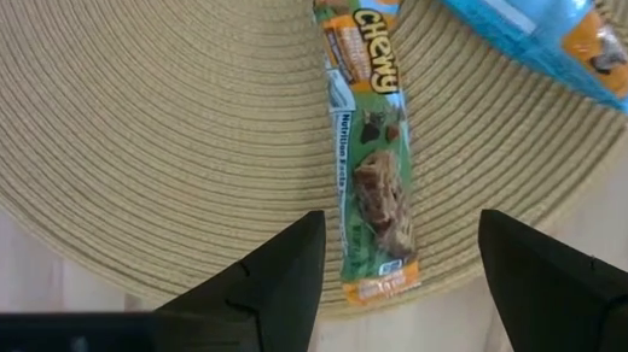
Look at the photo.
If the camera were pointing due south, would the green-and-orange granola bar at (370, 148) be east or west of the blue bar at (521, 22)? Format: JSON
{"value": "east"}

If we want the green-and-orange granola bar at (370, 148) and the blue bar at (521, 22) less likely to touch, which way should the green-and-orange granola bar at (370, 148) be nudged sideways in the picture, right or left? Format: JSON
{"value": "left"}

